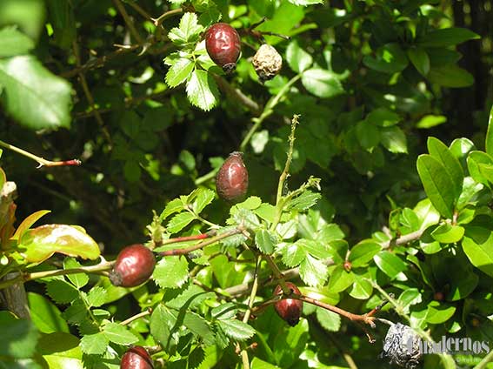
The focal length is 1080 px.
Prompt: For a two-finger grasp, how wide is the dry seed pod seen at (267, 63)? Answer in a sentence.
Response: My estimate is 1.3 cm.

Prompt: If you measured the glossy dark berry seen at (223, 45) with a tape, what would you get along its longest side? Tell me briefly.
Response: 2.0 cm, roughly.

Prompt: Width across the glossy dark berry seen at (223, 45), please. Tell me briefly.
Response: 1.3 cm or so.

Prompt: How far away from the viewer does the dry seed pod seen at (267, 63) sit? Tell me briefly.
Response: Depth: 45.1 cm.

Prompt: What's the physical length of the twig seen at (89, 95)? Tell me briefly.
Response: Estimated 5.7 cm.

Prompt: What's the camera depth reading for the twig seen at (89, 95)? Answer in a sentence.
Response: It's roughly 56.5 cm from the lens.

